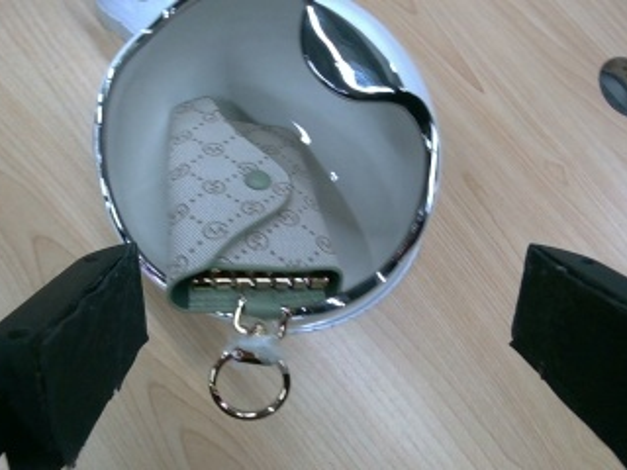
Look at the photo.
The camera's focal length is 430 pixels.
Prompt: What depth would a depth sensor at the camera report for the bowl seen at [347, 59]? Use mm. Tell me briefly.
Response: Estimated at 138 mm.

Prompt: From where this photo was taken, how far away is the surface at [104, 61]? Use mm. Tell me briefly.
Response: It's about 241 mm away.

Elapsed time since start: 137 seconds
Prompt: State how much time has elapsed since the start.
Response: 137 seconds have elapsed since the start.

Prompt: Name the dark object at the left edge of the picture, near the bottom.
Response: A black gripper finger

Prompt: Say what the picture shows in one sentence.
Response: A patterned key case with a metal ring sits partly inside a round, chrome-rimmed container on a light wooden surface, between two black gripper fingers.

Prompt: Depth of the surface at [48, 83] from the viewer? Use mm. Tell me briefly.
Response: It's roughly 231 mm from the lens.

Prompt: How far off is the surface at [590, 26] from whoever took this picture? Use mm. Tell me briefly.
Response: Approximately 325 mm.

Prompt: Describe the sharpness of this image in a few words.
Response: Slightly soft and grainy

